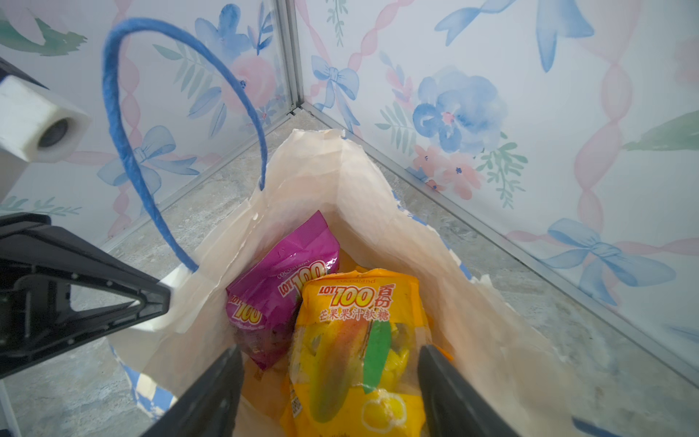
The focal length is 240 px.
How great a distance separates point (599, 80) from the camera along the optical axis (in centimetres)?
28.0

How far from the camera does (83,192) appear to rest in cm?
43.0

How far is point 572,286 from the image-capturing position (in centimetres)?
43.4

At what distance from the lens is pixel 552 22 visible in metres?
0.279

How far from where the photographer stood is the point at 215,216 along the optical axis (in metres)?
0.495

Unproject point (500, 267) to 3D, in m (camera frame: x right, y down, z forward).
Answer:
(0.305, 0.083, 0.448)

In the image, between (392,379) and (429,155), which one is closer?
(392,379)

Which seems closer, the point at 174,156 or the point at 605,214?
the point at 605,214

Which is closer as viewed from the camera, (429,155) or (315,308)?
(315,308)

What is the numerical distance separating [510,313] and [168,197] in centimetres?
64.1

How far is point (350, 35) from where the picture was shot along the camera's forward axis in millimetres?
468

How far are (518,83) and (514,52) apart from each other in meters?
0.038

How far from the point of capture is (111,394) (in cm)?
35.7

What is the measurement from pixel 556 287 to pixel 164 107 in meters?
0.776

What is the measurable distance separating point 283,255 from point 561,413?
250 mm

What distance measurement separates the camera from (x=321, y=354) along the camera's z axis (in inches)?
8.86

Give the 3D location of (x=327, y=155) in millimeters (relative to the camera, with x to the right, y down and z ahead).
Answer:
(-7, -58, 243)

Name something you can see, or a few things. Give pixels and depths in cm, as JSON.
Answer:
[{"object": "paper bag", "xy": [340, 189], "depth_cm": 29.0}]
